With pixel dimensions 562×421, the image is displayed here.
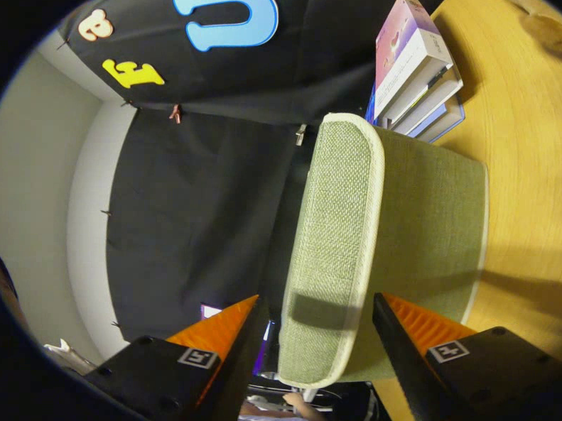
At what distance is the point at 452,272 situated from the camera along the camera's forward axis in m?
0.148

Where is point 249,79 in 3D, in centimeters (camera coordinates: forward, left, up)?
(78.9, 15.2, 59.4)

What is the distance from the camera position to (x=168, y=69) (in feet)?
2.445

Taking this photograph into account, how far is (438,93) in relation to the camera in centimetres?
18.0

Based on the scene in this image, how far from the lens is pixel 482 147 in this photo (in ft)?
0.537

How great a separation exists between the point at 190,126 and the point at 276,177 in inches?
24.25

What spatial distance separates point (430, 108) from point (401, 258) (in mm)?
211

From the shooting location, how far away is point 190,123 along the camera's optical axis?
114.9 cm

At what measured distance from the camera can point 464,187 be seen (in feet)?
0.496

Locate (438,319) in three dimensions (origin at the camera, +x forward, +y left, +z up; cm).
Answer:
(8.4, -7.5, -6.4)

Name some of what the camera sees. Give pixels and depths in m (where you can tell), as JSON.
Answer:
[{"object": "wooden table", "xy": [556, 172]}, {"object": "green fabric storage box", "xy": [385, 236], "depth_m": 0.145}]

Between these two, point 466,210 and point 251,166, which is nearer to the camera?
point 466,210

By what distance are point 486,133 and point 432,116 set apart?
7.6cm

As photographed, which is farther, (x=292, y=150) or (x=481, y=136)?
(x=292, y=150)

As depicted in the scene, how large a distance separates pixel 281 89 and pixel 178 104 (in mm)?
686

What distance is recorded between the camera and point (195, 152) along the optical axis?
1.121 meters

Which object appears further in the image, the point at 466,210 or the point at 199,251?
the point at 199,251

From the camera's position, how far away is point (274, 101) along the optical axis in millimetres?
936
